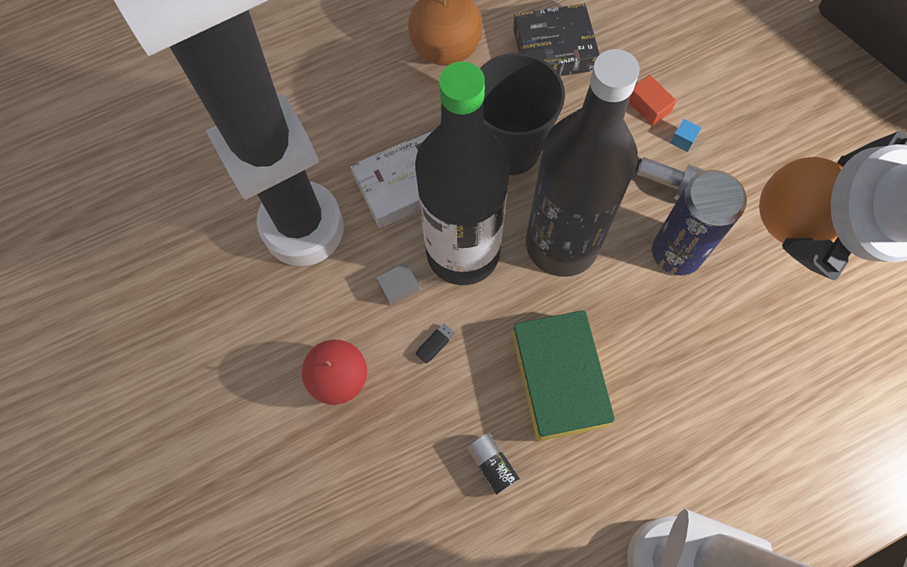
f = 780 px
**Is the separation between the plug near (434, 344) and the camera under 200cm? Answer yes or no.**
Yes

**the depth at the surface at (847, 150)?**
Estimated at 82.8cm.

**Can you see whether the bottle near (463, 182) or the cube near (685, 135) is farther from the camera?**
It would be the cube.

**Please report the distance between the lens and the box near (558, 37).**
Close to 84.8cm.

